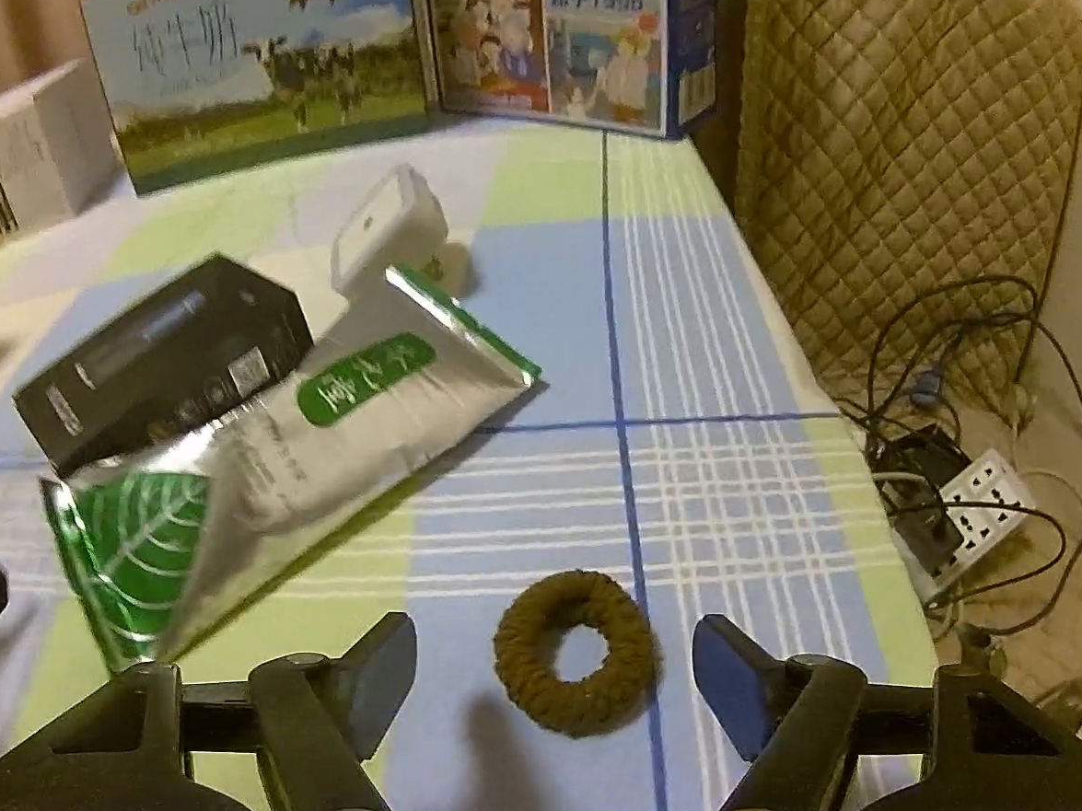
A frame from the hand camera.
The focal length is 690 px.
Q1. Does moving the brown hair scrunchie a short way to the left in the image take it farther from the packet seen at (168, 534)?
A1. no

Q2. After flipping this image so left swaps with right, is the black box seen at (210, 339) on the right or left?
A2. right

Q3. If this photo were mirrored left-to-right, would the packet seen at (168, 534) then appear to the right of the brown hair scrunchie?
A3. yes

